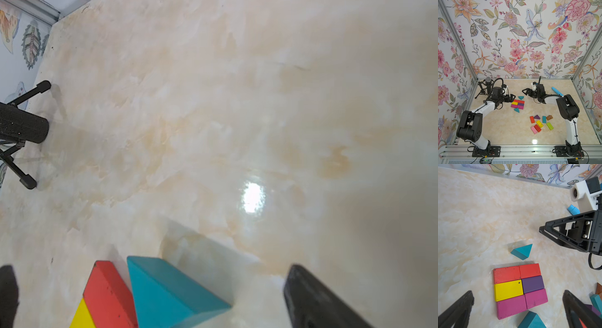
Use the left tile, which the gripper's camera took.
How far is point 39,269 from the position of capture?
0.296m

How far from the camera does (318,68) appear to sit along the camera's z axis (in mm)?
156

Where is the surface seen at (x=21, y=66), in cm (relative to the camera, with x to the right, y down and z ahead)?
(-42.7, -19.6, 50.9)

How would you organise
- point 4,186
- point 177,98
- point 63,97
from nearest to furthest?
point 177,98, point 63,97, point 4,186

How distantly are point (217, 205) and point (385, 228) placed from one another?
3.06 inches

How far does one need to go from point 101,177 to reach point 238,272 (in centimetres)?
16.2

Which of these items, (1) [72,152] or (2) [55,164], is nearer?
(1) [72,152]

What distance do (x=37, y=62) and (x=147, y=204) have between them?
53.3 centimetres

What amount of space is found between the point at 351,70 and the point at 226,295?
0.402 ft

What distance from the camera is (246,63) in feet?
0.600

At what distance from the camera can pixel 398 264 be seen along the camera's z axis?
12.7cm

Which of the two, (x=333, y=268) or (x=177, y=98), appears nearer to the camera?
(x=333, y=268)

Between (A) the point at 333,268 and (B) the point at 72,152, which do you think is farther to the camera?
(B) the point at 72,152

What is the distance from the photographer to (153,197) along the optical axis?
20.9 centimetres

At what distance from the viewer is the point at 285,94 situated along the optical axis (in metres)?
0.164

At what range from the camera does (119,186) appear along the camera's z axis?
0.780 feet

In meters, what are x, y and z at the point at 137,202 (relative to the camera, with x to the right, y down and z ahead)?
(-0.066, 0.029, 0.219)

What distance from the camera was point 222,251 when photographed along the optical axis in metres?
0.168

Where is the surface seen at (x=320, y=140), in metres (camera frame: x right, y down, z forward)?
(0.046, -0.012, 0.149)

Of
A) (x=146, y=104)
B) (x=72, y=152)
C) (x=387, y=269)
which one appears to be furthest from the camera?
(x=72, y=152)

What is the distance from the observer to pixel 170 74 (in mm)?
225

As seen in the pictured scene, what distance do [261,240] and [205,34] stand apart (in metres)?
0.143

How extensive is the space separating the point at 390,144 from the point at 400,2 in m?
0.061
